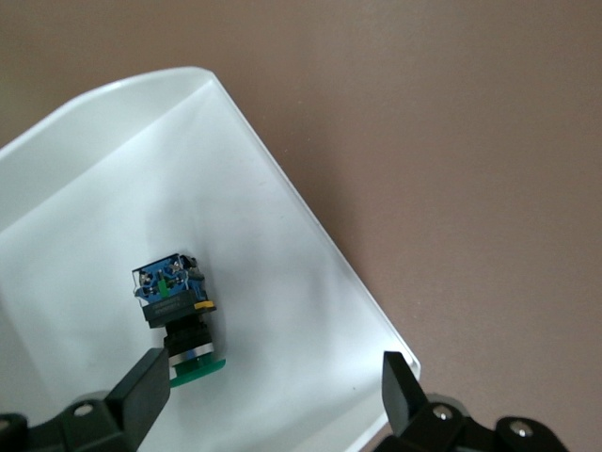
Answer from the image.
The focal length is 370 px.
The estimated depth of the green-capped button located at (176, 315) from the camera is 8.8 in.
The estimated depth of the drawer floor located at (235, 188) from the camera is 10.2 in.
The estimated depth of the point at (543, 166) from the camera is 11.8 in.
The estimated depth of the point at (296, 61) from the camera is 13.5 in.
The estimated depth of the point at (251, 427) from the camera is 9.2 in.
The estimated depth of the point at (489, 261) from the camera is 11.7 in.
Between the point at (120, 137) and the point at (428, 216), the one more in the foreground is the point at (120, 137).
